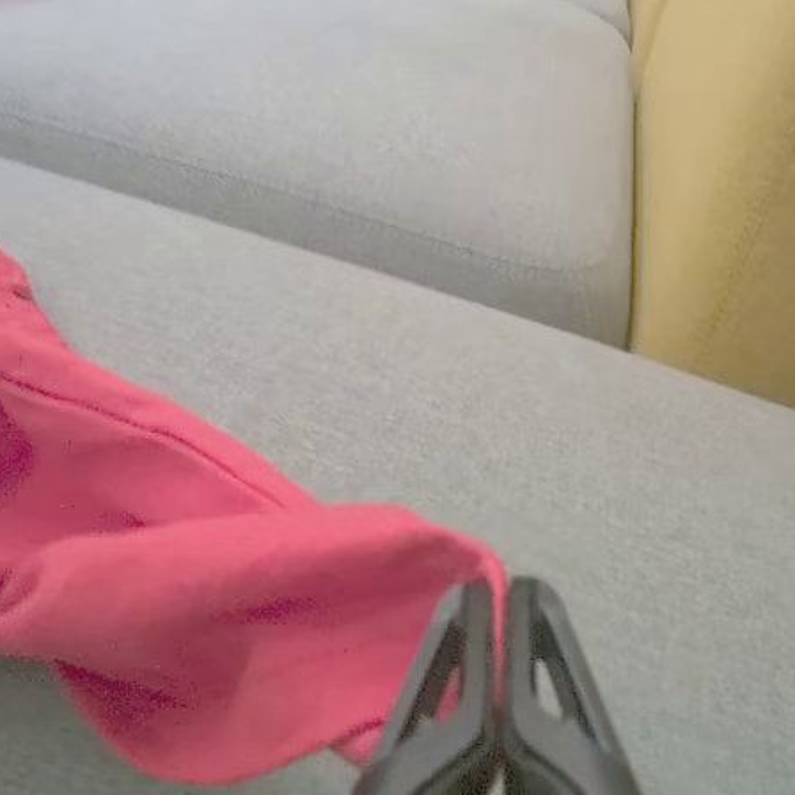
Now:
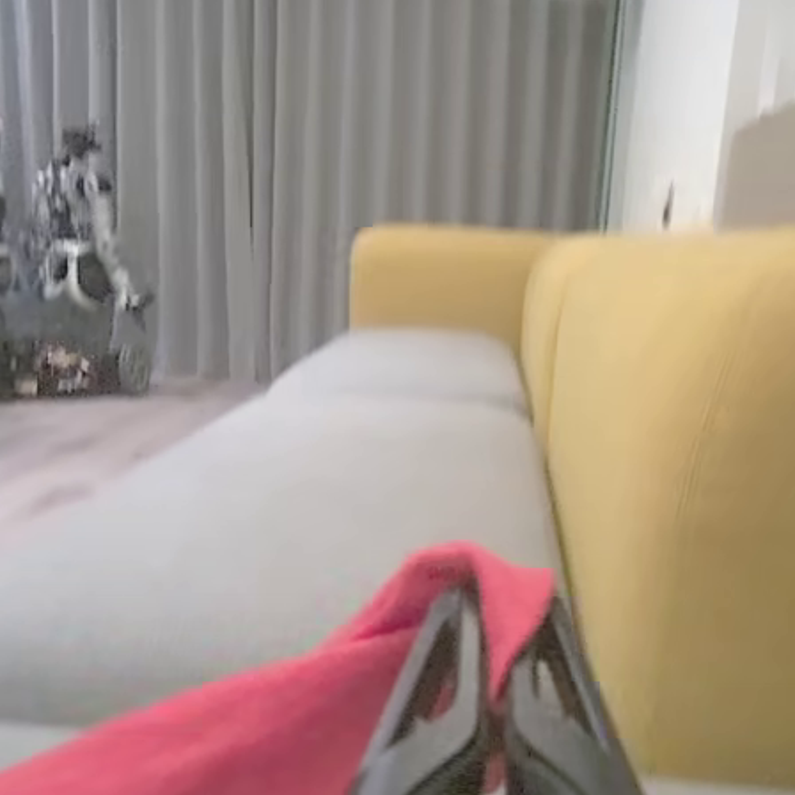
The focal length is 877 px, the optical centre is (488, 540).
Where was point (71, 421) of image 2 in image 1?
out of view
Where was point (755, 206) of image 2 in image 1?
out of view
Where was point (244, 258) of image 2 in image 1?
out of view
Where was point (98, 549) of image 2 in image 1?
[111, 15]
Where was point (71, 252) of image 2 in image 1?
out of view
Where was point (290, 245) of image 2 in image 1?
out of view
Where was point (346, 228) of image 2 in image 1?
out of view
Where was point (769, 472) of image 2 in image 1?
out of view
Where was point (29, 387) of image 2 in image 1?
out of view
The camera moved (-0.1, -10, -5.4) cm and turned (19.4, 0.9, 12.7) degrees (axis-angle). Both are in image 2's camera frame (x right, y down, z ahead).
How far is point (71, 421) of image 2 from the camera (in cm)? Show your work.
Match in image 1: out of view, so can't triangulate
Estimated depth ≈ 284.5 cm
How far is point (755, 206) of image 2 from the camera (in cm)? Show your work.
Match in image 1: out of view, so can't triangulate
Estimated depth ≈ 152.4 cm
